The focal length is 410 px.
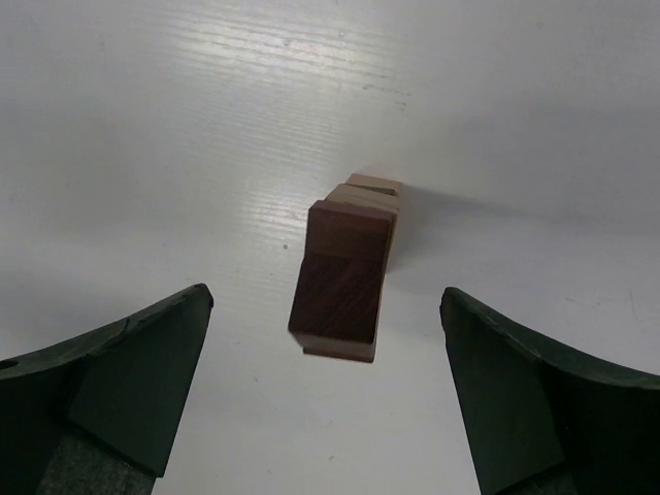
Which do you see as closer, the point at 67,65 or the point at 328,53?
the point at 328,53

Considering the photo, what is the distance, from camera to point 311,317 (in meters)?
0.150

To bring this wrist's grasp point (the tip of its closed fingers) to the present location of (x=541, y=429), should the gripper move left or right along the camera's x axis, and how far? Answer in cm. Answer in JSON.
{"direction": "right", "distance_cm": 4.4}

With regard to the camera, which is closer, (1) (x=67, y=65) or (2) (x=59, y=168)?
(1) (x=67, y=65)

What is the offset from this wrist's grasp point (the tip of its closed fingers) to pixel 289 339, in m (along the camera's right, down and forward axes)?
(-0.030, 0.049, 0.140)

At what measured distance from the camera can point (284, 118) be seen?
0.237 m

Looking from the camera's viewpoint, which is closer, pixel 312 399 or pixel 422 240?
pixel 422 240

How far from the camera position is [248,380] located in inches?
12.14

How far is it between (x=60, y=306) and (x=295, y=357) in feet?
0.632

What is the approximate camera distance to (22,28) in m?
0.246

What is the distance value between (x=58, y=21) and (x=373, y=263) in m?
0.248

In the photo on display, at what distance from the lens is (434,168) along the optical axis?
232 millimetres

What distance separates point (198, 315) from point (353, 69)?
0.513ft

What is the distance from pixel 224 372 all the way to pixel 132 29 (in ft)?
0.783

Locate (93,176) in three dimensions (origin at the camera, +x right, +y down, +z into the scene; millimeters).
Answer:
(-166, -47, 272)

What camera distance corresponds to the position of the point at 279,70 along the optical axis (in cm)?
22.9

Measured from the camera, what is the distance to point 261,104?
23.7 centimetres

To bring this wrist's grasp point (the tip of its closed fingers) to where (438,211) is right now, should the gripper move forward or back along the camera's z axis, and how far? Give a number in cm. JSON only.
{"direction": "forward", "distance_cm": 9.1}

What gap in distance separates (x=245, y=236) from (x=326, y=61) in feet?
0.390

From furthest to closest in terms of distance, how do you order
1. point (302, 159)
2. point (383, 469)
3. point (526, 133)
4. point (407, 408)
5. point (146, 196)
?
1. point (383, 469)
2. point (407, 408)
3. point (146, 196)
4. point (302, 159)
5. point (526, 133)

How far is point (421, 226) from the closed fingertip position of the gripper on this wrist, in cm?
11.5

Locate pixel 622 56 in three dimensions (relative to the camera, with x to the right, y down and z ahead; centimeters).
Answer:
(14.1, -9.4, 19.8)

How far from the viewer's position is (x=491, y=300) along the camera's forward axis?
253 millimetres

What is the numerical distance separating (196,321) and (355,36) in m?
0.169

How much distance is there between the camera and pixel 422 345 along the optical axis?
10.73 inches

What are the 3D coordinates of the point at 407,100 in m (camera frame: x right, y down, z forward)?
(0.038, -0.080, 0.222)

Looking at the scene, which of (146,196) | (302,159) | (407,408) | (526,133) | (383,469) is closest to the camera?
(526,133)
